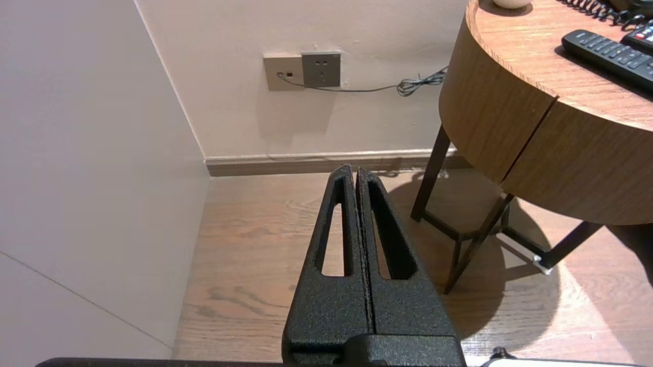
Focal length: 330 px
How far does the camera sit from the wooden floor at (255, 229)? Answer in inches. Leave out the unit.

37.4

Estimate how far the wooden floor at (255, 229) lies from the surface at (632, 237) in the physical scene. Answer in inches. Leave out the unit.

40.9

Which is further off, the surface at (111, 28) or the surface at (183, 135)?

surface at (183, 135)

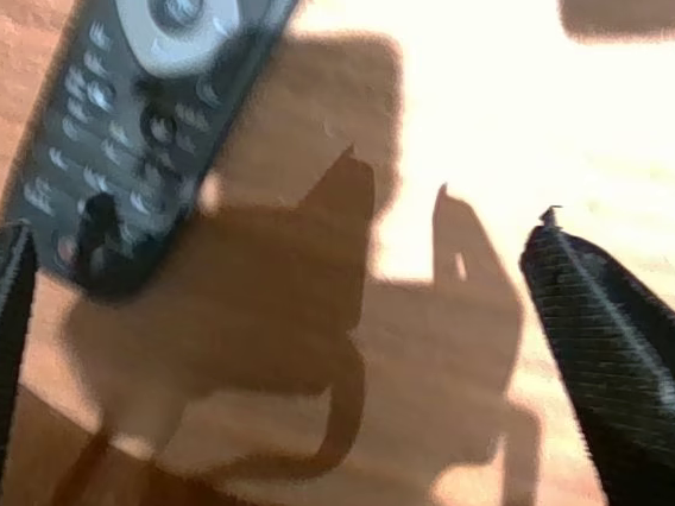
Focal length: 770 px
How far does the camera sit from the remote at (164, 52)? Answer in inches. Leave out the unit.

7.7

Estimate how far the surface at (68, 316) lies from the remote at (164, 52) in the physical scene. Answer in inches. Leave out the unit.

3.4

